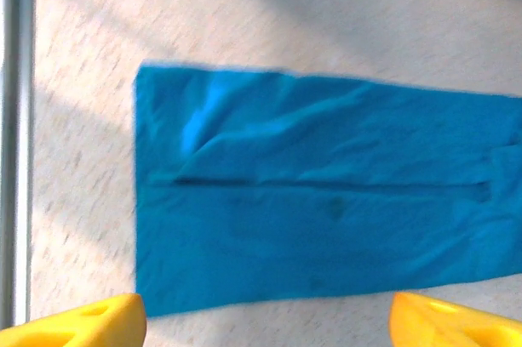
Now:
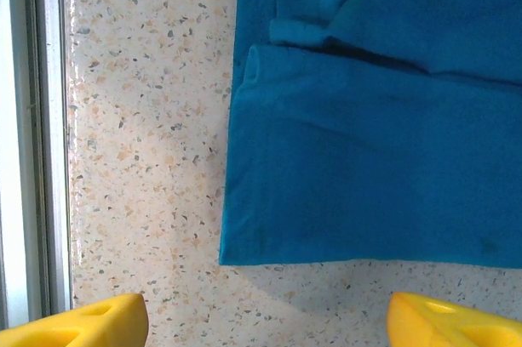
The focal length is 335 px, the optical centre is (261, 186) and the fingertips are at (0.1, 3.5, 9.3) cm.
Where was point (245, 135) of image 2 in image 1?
[145, 234]
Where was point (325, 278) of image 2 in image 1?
[215, 323]
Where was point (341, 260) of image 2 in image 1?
[222, 307]
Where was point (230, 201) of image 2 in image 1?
[139, 275]
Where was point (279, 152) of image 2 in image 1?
[168, 241]
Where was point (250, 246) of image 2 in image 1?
[155, 301]
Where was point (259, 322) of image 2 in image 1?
out of view
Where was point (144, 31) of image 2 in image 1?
[79, 186]
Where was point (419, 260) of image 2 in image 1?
[274, 299]
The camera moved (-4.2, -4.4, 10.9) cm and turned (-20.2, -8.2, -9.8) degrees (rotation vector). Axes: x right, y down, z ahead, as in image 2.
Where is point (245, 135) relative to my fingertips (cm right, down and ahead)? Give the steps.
Match in image 1: (145, 234)
Lens distortion: small
Corrected for the turn = (145, 234) rotated by (20.2, 8.2, 9.8) degrees = (199, 99)
Shift in x = 199 - 245 = -46 px
Pixels from centre = 199 - 261 = -62 px
Depth = (focal length × move right - pixels from centre × move ahead) / shift = (335 × (-4.2) - (-62) × 10.9) / (-46) = (-1407 - (-675.8)) / (-46) = -731.2 / (-46) = 15.9 cm
Right of the camera = (x - centre x) × depth / focal length = (245 - 261) × 15.9 / 335 = -0.8 cm
Down from the camera = (y - centre y) × depth / focal length = (135 - 186) × 15.9 / 335 = -2.4 cm
Offset = (right, down, depth) - fingertips = (-0.8, -2.4, 15.9) - (0.1, 3.5, 9.3) = (-0.9, -5.9, 6.6) cm
Would closing now pinch that exact spot? no
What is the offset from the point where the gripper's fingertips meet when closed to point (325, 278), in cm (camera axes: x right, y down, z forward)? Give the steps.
Match in image 1: (215, 323)
Lens distortion: small
Corrected for the turn = (215, 323) rotated by (20.2, 8.2, 9.8) degrees = (254, 193)
Shift in y = 193 - 278 = -85 px
Pixels from centre = 193 - 186 = 7 px
Depth = (focal length × move down - pixels from centre × move ahead) / shift = (335 × (-4.4) - 7 × 10.9) / (-85) = (-1474 - 76.3) / (-85) = -1550.3 / (-85) = 18.2 cm
Right of the camera = (x - centre x) × depth / focal length = (325 - 261) × 18.2 / 335 = 3.5 cm
Down from the camera = (y - centre y) × depth / focal length = (278 - 186) × 18.2 / 335 = 5.0 cm
Offset = (right, down, depth) - fingertips = (3.5, 5.0, 18.2) - (0.1, 3.5, 9.3) = (3.4, 1.5, 8.9) cm
Would closing now pinch that exact spot? no
